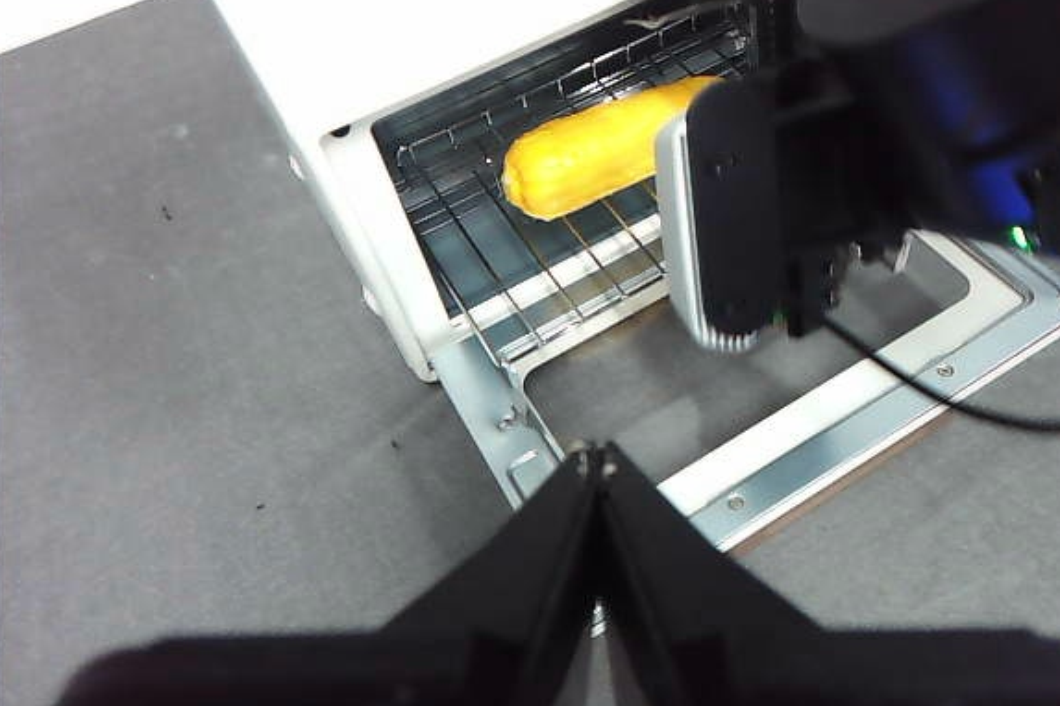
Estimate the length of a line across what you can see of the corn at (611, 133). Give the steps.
True span ≈ 4.0 cm
Edges: (599, 104), (634, 184)
Span in pixels = sqrt((634 - 599)^2 + (184 - 104)^2) = 87 px
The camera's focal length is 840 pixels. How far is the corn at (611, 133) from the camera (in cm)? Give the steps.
Depth = focal length * true span / span in pixels = 840 * 4.0 / 87 = 38.6 cm
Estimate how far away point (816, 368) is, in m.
0.449
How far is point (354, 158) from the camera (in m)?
0.314
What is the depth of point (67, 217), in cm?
57.2
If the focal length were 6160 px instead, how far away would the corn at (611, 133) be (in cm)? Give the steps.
Depth = focal length * true span / span in pixels = 6160 * 4.0 / 87 = 283.2 cm
